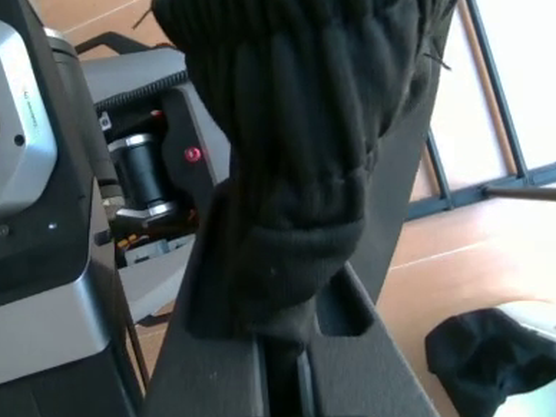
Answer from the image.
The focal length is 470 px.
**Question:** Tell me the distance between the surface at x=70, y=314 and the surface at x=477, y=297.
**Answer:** approx. 112.3 cm

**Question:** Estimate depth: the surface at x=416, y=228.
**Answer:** approx. 119.9 cm

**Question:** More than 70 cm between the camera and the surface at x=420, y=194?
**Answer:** yes

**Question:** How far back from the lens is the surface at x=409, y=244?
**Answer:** approx. 120.5 cm

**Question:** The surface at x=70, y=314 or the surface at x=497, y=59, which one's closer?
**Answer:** the surface at x=70, y=314

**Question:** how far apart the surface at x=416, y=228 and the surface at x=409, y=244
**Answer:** approx. 4.3 cm

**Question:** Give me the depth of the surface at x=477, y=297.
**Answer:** approx. 120.5 cm

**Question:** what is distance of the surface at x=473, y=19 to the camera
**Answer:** approx. 112.4 cm

